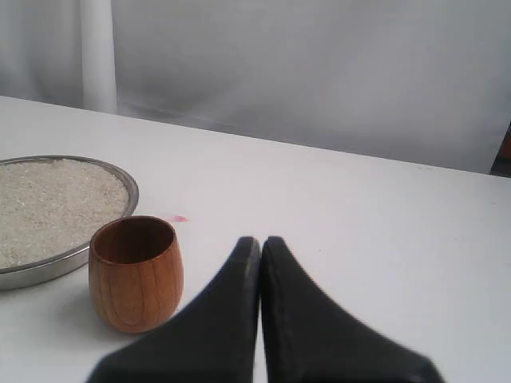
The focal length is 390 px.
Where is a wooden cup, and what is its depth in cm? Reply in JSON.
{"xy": [136, 266], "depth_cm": 28.9}
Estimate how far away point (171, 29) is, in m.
0.79
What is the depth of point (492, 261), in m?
0.46
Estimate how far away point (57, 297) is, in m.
0.36
